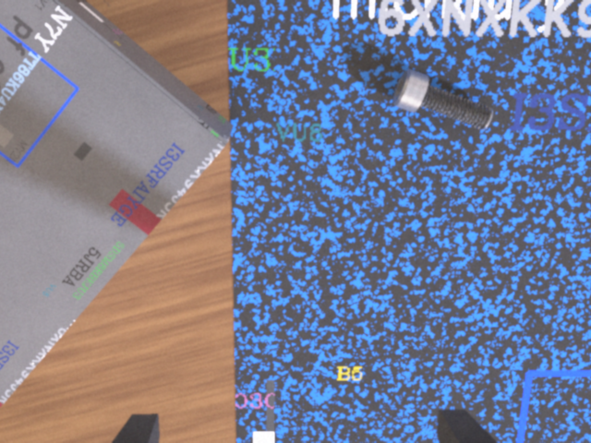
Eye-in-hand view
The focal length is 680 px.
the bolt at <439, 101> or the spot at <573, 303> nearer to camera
The bolt at <439, 101>

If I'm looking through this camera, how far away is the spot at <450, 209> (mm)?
239 mm

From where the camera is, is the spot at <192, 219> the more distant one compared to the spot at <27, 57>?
Yes

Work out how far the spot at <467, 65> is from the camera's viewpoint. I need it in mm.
223 mm

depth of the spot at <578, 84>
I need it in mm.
226 mm

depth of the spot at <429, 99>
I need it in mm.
217 mm

